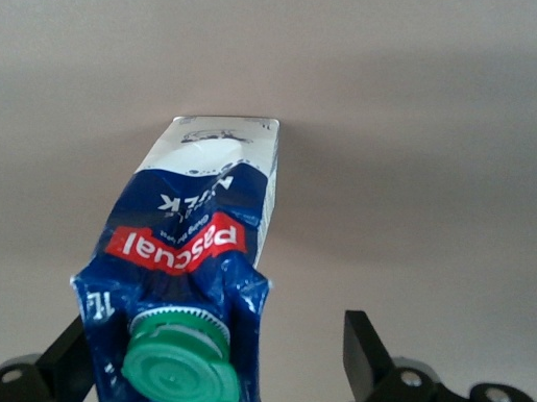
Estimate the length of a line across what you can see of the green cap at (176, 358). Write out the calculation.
True size ≈ 3.0 cm
Endpoints: (124, 358), (228, 358)
Apparent size = 228 - 124 = 104 px
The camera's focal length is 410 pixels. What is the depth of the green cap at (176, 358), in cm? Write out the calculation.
Distance from the camera = focal length · true size / apparent size = 410 · 3.0 / 104 = 11.8 cm
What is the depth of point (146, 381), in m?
0.12
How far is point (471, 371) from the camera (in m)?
0.36
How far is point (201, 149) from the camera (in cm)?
19.9
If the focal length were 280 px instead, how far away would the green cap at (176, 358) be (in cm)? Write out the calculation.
Distance from the camera = focal length · true size / apparent size = 280 · 3.0 / 104 = 8.1 cm
